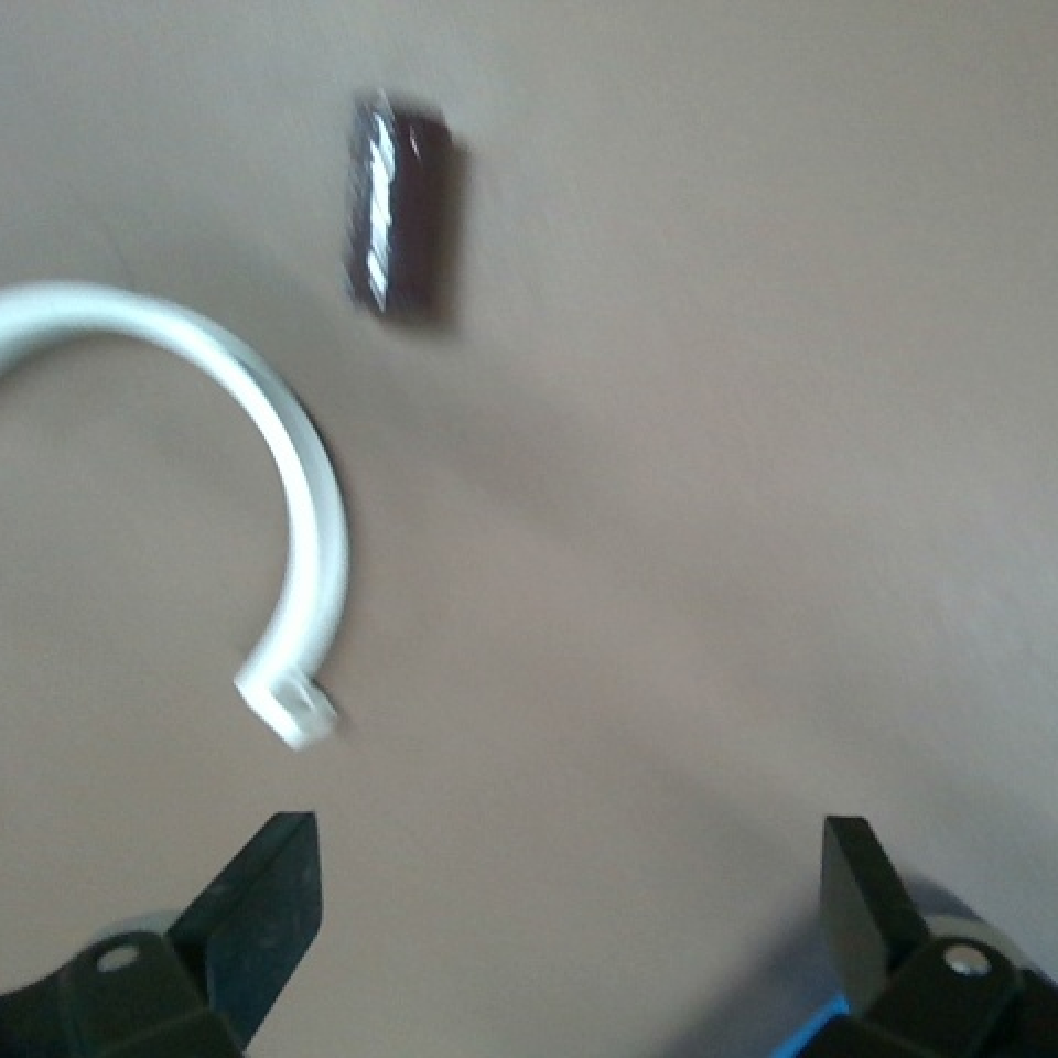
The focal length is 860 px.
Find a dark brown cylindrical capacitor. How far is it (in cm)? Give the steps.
Position in the image: (400, 142)
Opposite edges: (393, 316), (404, 105)
Apparent size = sqrt((404 - 393)**2 + (316 - 105)**2) = 211 px
Physical size ~ 6.3 cm
Depth = focal length * physical size / apparent size = 860 * 6.3 / 211 = 25.7 cm
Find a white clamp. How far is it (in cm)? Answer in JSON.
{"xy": [12, 325], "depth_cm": 27.7}
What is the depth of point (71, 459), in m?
0.309
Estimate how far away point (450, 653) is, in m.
0.311
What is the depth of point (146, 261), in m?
0.295
